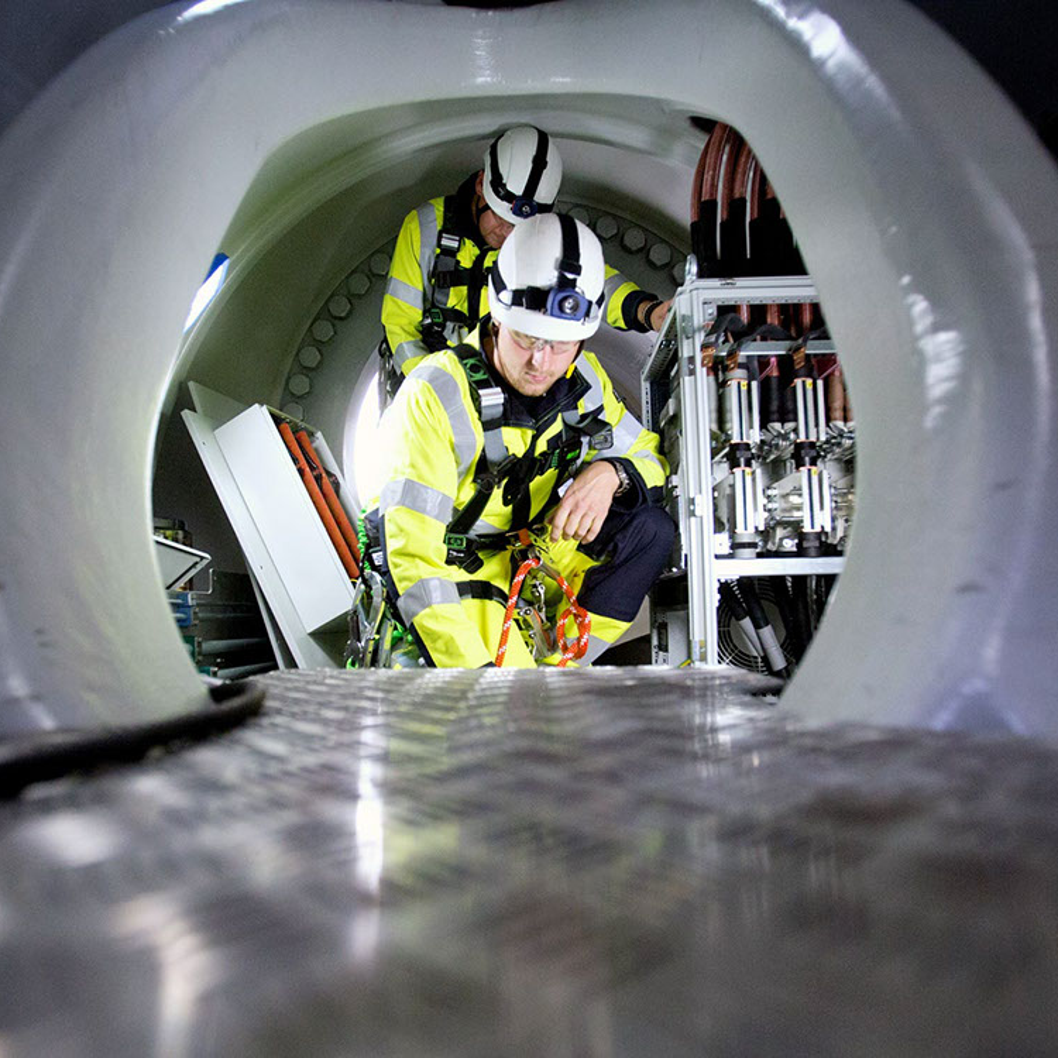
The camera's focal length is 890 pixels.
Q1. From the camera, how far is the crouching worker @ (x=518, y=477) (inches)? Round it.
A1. That's 76 in.

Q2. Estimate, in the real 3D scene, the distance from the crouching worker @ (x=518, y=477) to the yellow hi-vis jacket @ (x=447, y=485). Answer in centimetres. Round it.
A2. Estimated: 23 cm.

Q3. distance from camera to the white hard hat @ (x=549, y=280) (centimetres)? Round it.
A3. Roughly 185 cm.

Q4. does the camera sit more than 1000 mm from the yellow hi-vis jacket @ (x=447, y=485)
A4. Yes

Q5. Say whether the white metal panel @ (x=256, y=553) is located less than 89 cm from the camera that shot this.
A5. No

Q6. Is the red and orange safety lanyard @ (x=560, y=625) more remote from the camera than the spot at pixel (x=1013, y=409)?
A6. Yes

